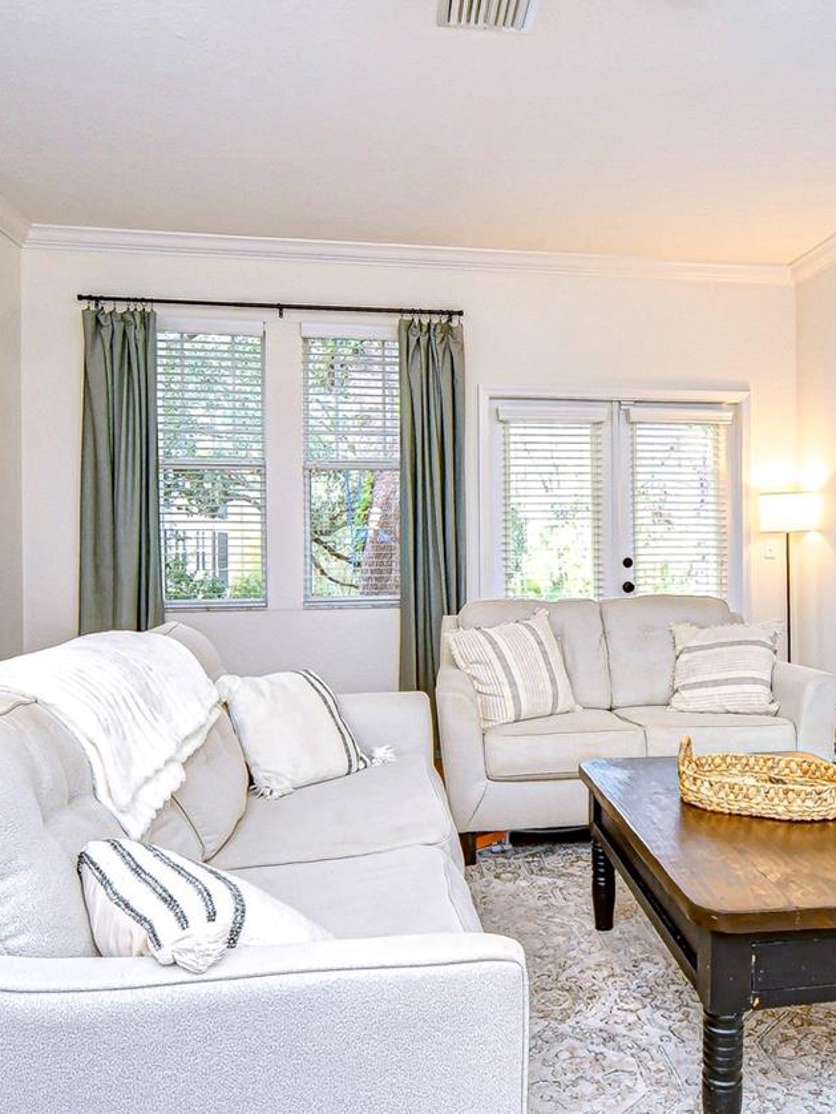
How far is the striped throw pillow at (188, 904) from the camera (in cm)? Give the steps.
Edges: (82, 889), (330, 936)
True size ≈ 37.0 cm
Size in the image = √((330 − 82)² + (936 − 889)²) = 252 px
Focal length ≈ 1010 px
Distance from the camera = focal length × true size / size in the image = 1010 × 37.0 / 252 = 148.3 cm
